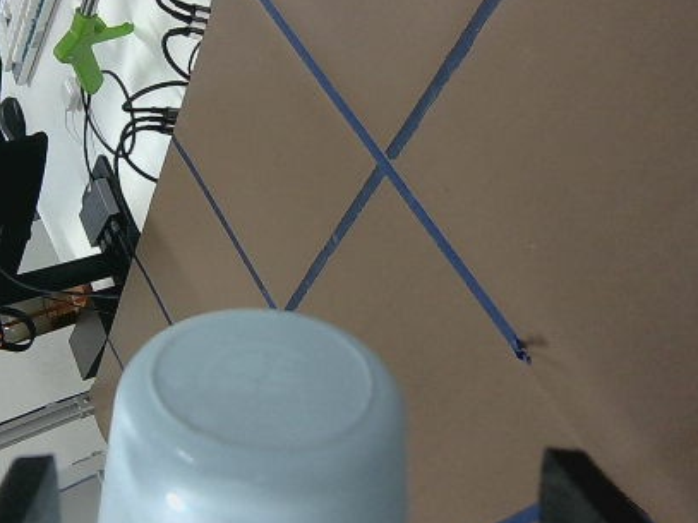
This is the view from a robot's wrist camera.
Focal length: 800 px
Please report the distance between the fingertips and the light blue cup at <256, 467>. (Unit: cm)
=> 2.4
